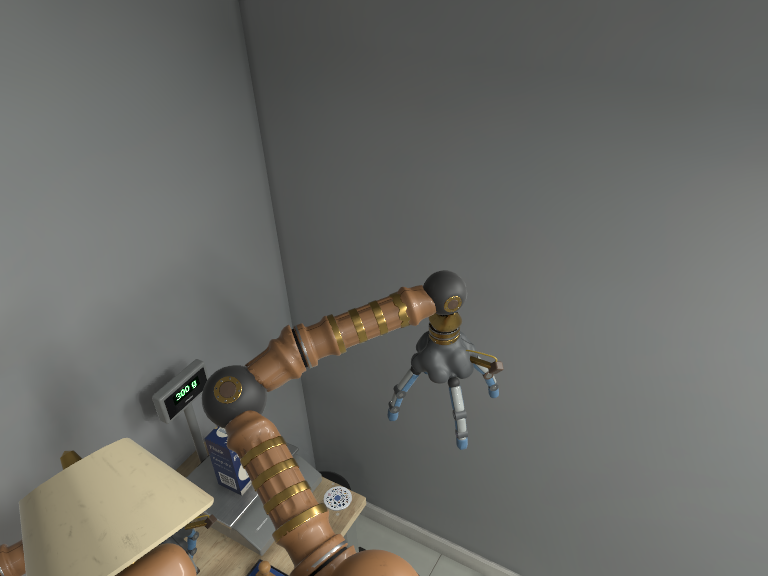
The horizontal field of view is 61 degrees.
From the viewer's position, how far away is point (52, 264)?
5.021ft

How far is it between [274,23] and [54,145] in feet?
2.243

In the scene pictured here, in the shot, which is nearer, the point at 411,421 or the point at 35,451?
the point at 35,451

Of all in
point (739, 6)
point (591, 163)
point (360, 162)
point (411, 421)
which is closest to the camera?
point (739, 6)

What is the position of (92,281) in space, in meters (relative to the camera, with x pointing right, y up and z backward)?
(-0.732, 0.016, -1.641)

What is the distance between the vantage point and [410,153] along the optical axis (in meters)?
1.788

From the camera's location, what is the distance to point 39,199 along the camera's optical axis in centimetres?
145.9

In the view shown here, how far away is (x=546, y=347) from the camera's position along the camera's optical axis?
6.245 feet

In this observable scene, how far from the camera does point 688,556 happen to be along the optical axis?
2.056 metres

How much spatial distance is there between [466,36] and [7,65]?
0.986 metres

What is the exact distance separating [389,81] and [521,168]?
0.412 m

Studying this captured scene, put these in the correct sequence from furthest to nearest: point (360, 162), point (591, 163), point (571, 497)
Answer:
point (571, 497) > point (360, 162) > point (591, 163)

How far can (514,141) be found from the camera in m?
1.609

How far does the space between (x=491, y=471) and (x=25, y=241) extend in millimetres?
1659

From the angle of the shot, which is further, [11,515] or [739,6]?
[11,515]

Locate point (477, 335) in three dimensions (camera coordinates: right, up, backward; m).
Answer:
(0.289, -0.147, -2.020)

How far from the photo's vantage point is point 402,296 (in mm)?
1159

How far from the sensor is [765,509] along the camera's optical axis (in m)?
1.807

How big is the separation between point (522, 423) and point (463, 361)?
986mm

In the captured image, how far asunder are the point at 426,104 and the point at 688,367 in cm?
96.0

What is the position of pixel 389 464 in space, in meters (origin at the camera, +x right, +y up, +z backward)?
(0.022, -0.716, -2.651)

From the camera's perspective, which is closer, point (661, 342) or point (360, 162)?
point (661, 342)

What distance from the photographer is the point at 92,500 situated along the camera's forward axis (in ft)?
2.119
